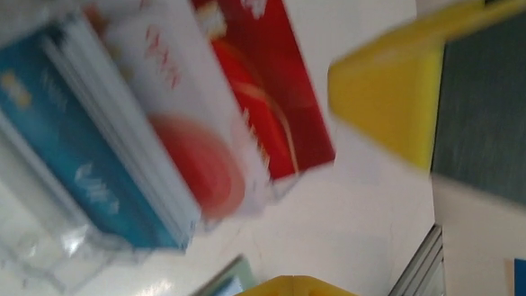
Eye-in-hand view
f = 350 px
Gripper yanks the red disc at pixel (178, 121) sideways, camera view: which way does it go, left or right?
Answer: right
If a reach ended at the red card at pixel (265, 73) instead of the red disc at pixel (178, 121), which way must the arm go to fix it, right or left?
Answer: left
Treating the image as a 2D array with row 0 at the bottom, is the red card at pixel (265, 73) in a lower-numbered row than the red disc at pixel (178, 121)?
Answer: no
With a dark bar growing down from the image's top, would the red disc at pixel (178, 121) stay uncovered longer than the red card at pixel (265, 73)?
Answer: yes
